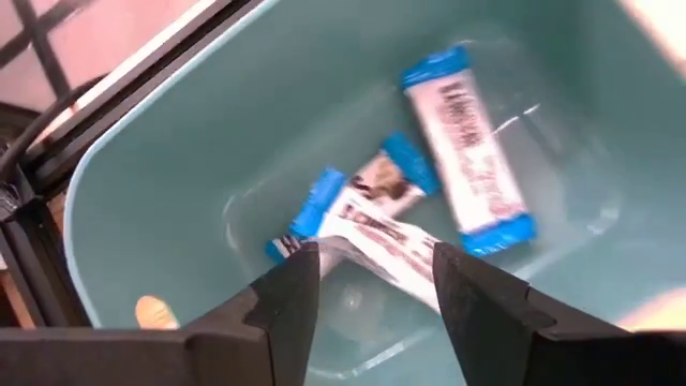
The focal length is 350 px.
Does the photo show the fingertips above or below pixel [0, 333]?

Above.

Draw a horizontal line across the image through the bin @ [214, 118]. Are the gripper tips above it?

No.

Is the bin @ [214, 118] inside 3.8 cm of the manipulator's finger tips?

No.

